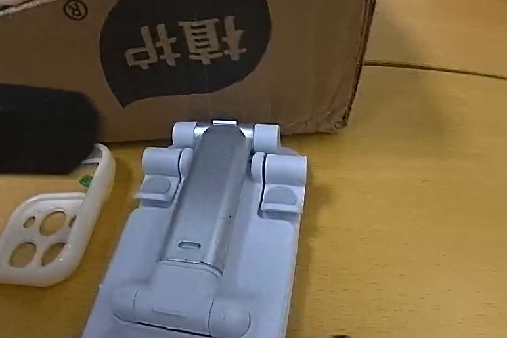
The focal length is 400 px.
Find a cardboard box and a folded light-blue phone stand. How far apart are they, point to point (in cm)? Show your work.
Cardboard box: pixel (257, 42), depth ≈ 13.8 cm
Folded light-blue phone stand: pixel (204, 259), depth ≈ 12.8 cm
Gap in the image plane ≈ 8.1 cm
Depth gap = 13.8 - 12.8 = 1.0 cm
Distance = √(gap in the image plane² + depth gap²) = √(8.1² + 1.0²) = 8.2 cm
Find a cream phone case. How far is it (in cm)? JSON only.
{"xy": [7, 226], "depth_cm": 17.9}
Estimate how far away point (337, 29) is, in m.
0.129
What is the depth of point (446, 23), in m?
0.230
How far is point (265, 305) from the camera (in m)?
0.126
